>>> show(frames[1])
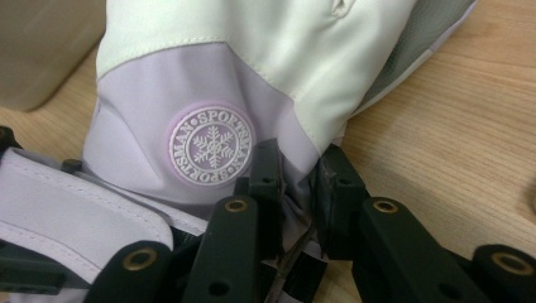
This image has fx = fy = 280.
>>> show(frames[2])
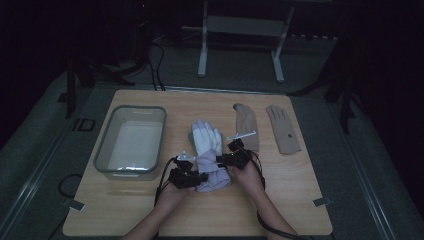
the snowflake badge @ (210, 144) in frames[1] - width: 0.024 m
